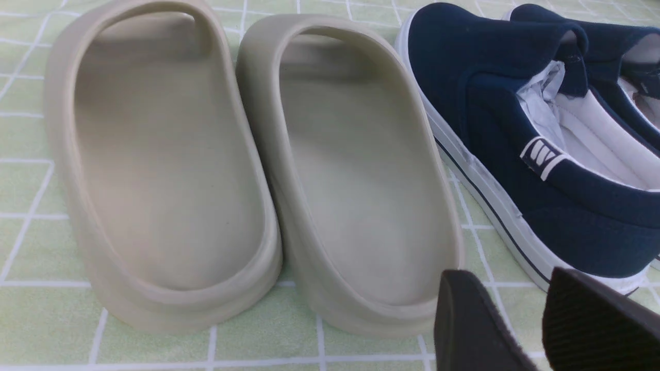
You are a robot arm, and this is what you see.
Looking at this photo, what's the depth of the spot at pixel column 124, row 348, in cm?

The depth of the spot at pixel column 124, row 348 is 19.7 centimetres.

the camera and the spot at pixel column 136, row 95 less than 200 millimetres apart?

no

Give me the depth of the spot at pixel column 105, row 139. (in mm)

Along the camera's viewing axis, the spot at pixel column 105, row 139 is 254 millimetres out.

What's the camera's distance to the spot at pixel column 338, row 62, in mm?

The spot at pixel column 338, row 62 sits 302 millimetres from the camera.

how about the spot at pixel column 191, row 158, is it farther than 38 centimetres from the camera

no

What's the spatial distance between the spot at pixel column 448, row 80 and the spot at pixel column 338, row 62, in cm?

Measured point to point, the spot at pixel column 448, row 80 and the spot at pixel column 338, row 62 are 7.5 centimetres apart.

